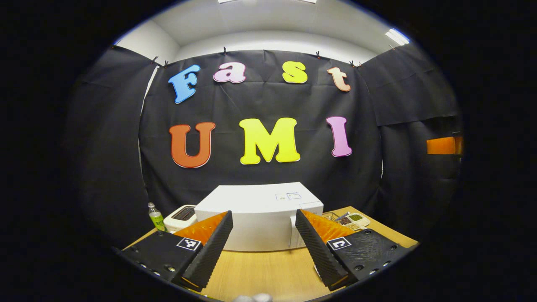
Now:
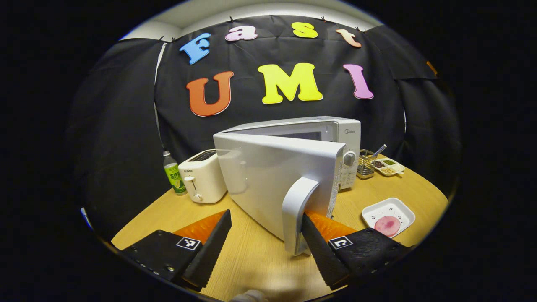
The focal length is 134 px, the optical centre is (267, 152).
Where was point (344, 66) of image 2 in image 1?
[327, 120]
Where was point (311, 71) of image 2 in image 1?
[293, 128]
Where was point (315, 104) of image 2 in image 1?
[292, 165]
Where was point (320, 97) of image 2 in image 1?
[297, 158]
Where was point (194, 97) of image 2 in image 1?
[176, 145]
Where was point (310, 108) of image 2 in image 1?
[286, 169]
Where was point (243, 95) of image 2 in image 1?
[223, 151]
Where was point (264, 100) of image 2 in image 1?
[242, 160]
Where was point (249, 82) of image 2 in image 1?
[229, 137]
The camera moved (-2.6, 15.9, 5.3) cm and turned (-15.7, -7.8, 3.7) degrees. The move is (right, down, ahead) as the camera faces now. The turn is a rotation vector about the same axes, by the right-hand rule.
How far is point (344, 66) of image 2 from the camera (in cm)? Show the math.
Same point in image 1: (327, 120)
Lens distortion: too large to triangulate
Depth ~ 55.8 cm
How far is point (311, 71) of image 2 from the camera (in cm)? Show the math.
Same point in image 1: (293, 128)
Lens distortion: too large to triangulate
Depth ~ 59.9 cm
